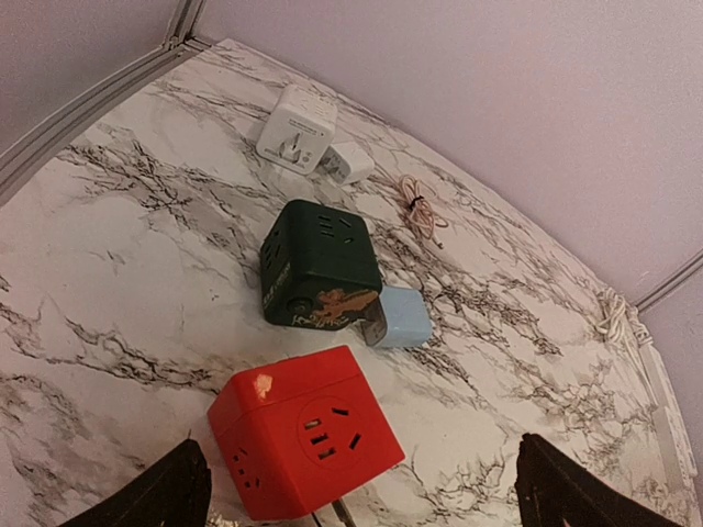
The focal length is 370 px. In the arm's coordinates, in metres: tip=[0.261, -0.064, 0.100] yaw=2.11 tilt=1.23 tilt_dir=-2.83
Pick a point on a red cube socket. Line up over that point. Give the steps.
Red cube socket: pixel (301, 428)
Going straight down, the gripper lands at: (304, 481)
Error right in the image ≈ -0.003 m
Error up in the image ≈ 0.020 m
Image right, in the arm's axes = (cos(yaw), sin(yaw)) = (cos(2.11), sin(2.11)) = (-0.513, 0.858)
Image up, in the arm's axes = (-sin(yaw), cos(yaw)) = (-0.858, -0.513)
Move = error right · image right + error up · image up = -0.003 · (-0.513, 0.858) + 0.020 · (-0.858, -0.513) = (-0.016, -0.013) m
Target = tip + move = (0.261, -0.064) + (-0.016, -0.013) = (0.245, -0.077) m
Length of the move = √((-0.016)² + (-0.013)²) = 0.021 m
Lined up before moving (within 0.02 m)? 0.021 ≥ 0.02, so no
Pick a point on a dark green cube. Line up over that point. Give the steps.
Dark green cube: pixel (321, 277)
Going straight down, the gripper lands at: (304, 481)
Error right in the image ≈ 0.003 m
Error up in the image ≈ 0.103 m
Image right, in the arm's axes = (cos(yaw), sin(yaw)) = (cos(2.11), sin(2.11)) = (-0.513, 0.858)
Image up, in the arm's axes = (-sin(yaw), cos(yaw)) = (-0.858, -0.513)
Move = error right · image right + error up · image up = 0.003 · (-0.513, 0.858) + 0.103 · (-0.858, -0.513) = (-0.090, -0.050) m
Target = tip + move = (0.261, -0.064) + (-0.090, -0.050) = (0.171, -0.114) m
Length of the move = √((-0.090)² + (-0.050)²) = 0.103 m
Lined up before moving (within 0.02 m)? 0.103 ≥ 0.02, so no
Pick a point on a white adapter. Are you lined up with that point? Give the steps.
White adapter: pixel (299, 129)
Going straight down, the gripper lands at: (304, 481)
Error right in the image ≈ -0.024 m
Error up in the image ≈ 0.262 m
Image right, in the arm's axes = (cos(yaw), sin(yaw)) = (cos(2.11), sin(2.11)) = (-0.513, 0.858)
Image up, in the arm's axes = (-sin(yaw), cos(yaw)) = (-0.858, -0.513)
Move = error right · image right + error up · image up = -0.024 · (-0.513, 0.858) + 0.262 · (-0.858, -0.513) = (-0.212, -0.155) m
Target = tip + move = (0.261, -0.064) + (-0.212, -0.155) = (0.049, -0.219) m
Length of the move = √((-0.212)² + (-0.155)²) = 0.263 m
Lined up (within 0.02 m)? 0.263 ≥ 0.02, so no
